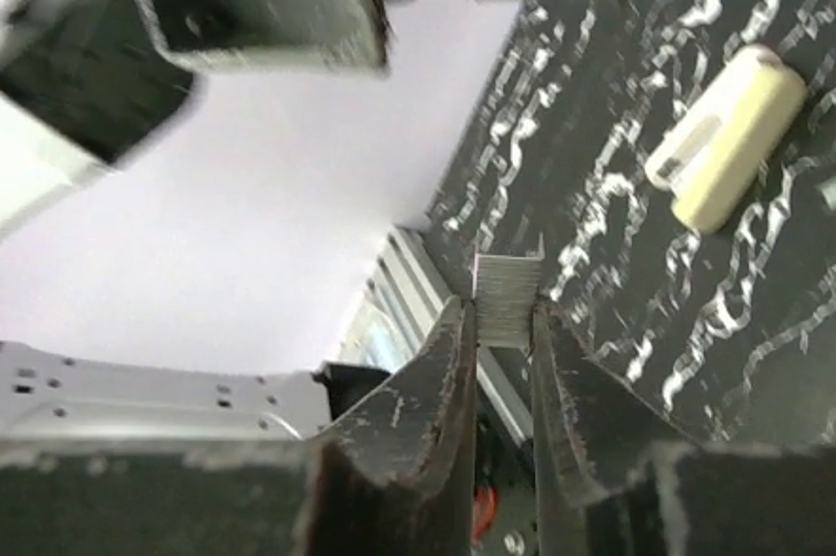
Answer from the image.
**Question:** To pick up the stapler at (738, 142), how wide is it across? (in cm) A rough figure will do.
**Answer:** The real width of the stapler at (738, 142) is roughly 5 centimeters.

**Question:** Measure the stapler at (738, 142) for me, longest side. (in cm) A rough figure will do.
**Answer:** In the real world, the longest dimension of the stapler at (738, 142) is about 10 centimeters.

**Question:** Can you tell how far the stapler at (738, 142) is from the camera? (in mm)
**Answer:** The z-distance from the camera to the stapler at (738, 142) is 413 millimeters.

